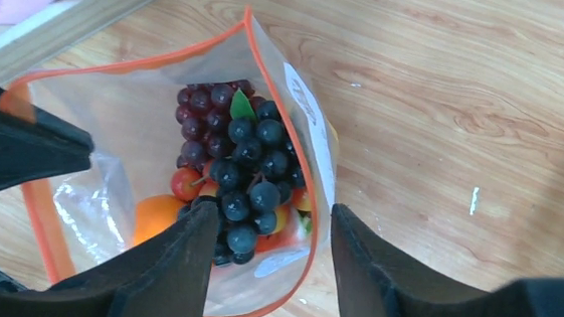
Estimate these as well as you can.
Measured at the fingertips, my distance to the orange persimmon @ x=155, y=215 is 16.5 cm.
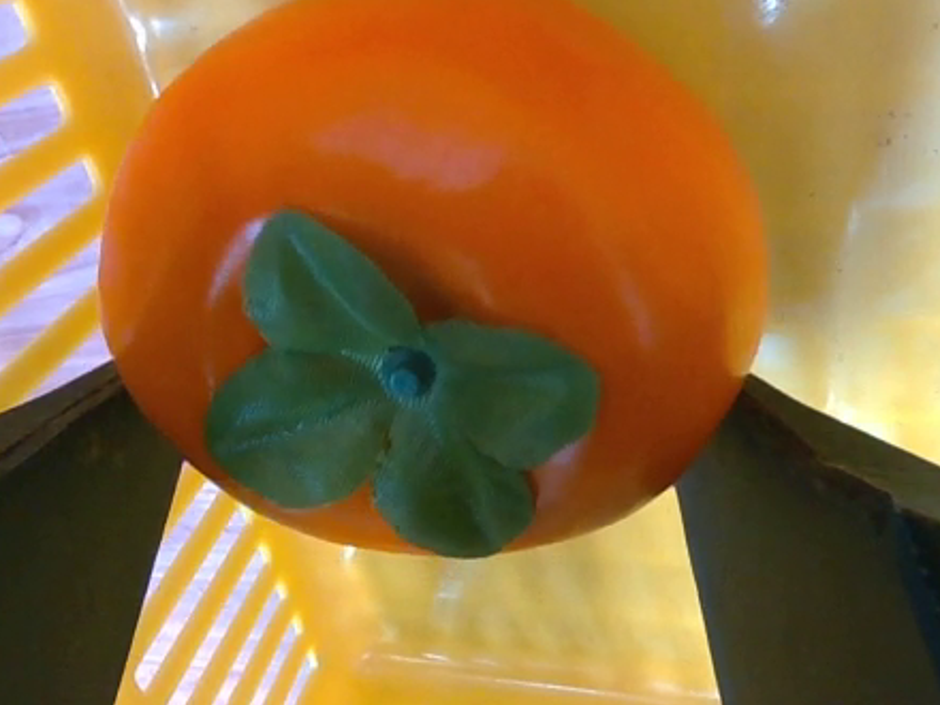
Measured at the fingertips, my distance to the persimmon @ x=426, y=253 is 6.1 cm.
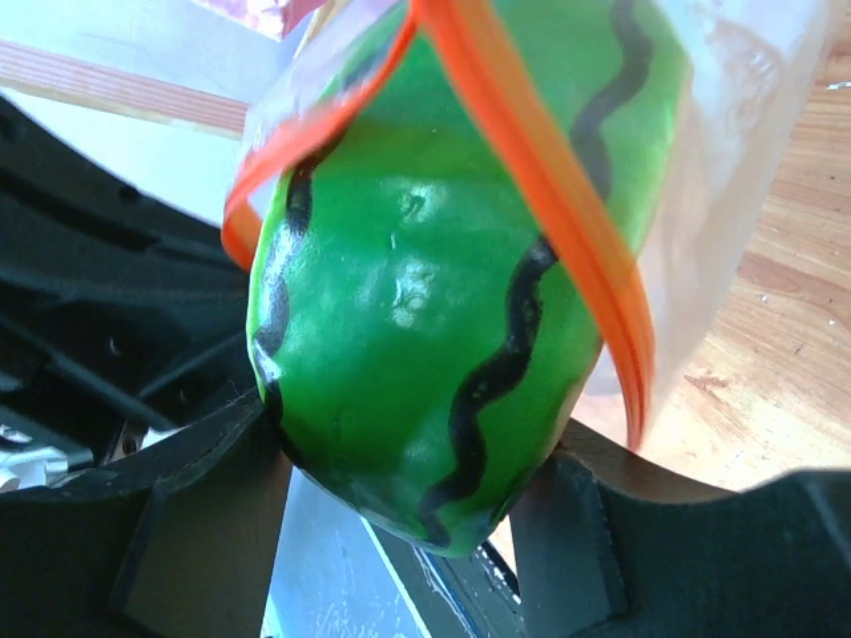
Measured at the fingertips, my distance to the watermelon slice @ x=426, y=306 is 7.2 cm.
